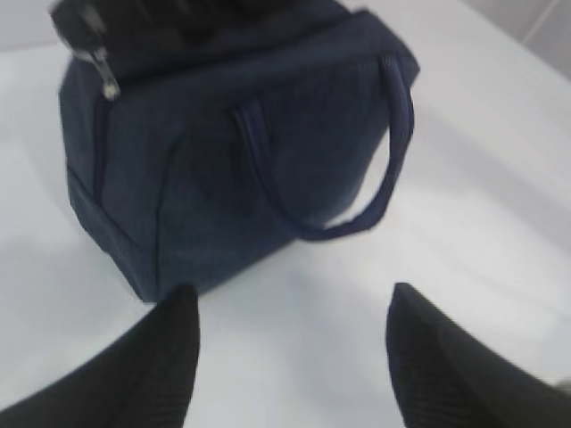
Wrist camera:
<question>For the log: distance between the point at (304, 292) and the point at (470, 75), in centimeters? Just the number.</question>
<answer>43.4</answer>
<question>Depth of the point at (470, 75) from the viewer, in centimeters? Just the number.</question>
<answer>61.6</answer>
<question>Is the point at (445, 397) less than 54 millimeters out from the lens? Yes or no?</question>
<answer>No</answer>
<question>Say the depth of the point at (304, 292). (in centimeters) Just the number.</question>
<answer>35.6</answer>
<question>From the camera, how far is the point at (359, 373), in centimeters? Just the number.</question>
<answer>32.7</answer>
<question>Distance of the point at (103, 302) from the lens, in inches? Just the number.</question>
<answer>12.4</answer>
